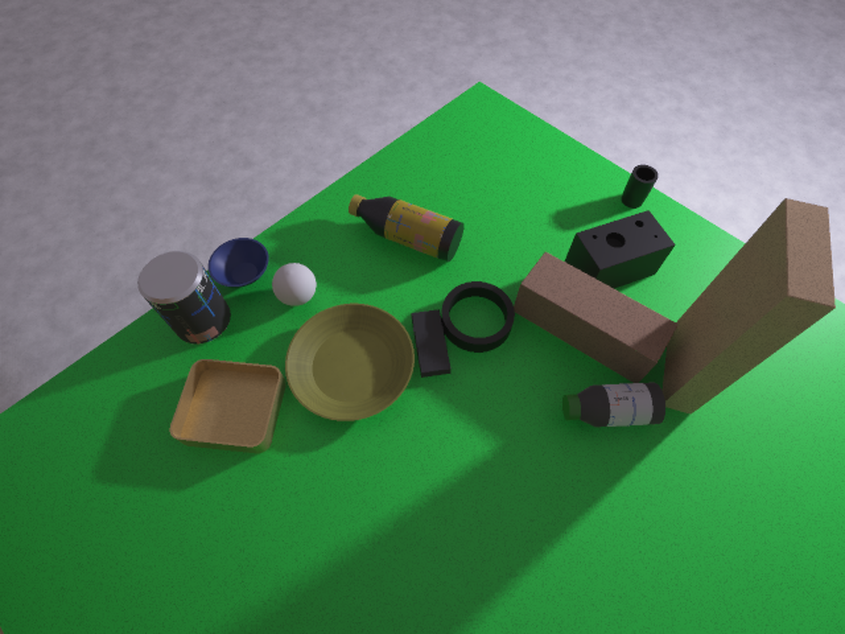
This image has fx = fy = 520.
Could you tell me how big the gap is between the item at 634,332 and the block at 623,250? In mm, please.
14 millimeters

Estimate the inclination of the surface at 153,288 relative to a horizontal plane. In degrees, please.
1°

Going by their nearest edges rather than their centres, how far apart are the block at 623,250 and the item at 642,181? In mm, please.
62 millimeters

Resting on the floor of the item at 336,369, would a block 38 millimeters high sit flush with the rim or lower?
no

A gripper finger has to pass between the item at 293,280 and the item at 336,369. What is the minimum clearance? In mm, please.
25 millimeters

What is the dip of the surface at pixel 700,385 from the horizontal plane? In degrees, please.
90°

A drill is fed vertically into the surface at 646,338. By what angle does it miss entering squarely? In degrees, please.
0°

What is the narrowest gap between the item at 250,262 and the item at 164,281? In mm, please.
8 millimeters

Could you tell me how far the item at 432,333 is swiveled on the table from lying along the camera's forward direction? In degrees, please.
9°

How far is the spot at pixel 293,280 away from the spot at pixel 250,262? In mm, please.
113 millimeters

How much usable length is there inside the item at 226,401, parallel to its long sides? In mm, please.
107 millimeters

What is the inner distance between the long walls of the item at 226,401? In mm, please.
96 millimeters

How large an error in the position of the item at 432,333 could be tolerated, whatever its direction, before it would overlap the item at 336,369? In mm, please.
9 millimeters

